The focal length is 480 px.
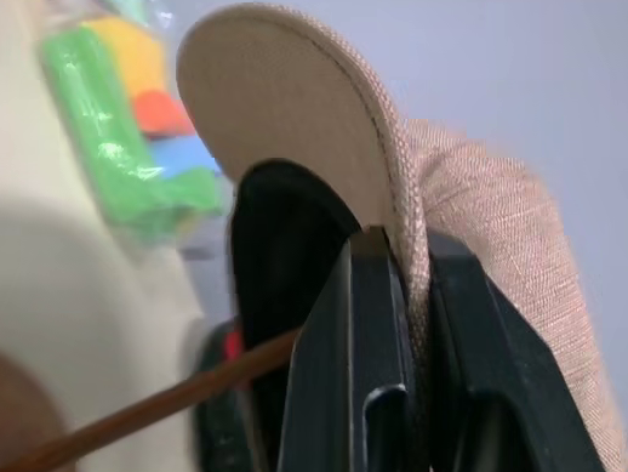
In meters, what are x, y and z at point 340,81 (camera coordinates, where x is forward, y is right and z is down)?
(0.096, 0.005, -0.031)

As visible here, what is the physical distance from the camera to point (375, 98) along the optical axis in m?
0.083

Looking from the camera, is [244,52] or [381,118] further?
[244,52]

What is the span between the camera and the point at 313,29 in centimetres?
9.6

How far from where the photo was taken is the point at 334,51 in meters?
0.093

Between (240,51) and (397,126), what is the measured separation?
6.7 cm

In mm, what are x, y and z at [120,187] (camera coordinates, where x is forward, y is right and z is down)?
(418, -168, -42)

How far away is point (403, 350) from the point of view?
6.1cm

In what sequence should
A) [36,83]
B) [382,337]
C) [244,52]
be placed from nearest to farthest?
[382,337]
[244,52]
[36,83]

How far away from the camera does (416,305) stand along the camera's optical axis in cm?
6.9

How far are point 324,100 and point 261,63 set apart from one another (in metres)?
0.027

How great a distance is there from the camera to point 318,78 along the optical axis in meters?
0.104

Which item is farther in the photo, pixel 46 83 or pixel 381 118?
pixel 46 83

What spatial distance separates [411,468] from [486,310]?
0.024m

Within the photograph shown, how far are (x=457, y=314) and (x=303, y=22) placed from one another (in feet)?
0.224

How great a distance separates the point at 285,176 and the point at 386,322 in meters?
0.097

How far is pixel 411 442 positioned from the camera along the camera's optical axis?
2.53 inches

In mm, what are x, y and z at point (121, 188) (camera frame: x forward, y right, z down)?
(418, -167, -41)

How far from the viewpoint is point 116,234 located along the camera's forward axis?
1.401 ft

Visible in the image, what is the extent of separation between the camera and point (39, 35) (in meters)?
0.425

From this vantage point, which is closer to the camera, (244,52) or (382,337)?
(382,337)

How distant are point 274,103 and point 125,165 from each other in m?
0.333

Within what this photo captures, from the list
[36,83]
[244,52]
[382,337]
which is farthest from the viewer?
[36,83]
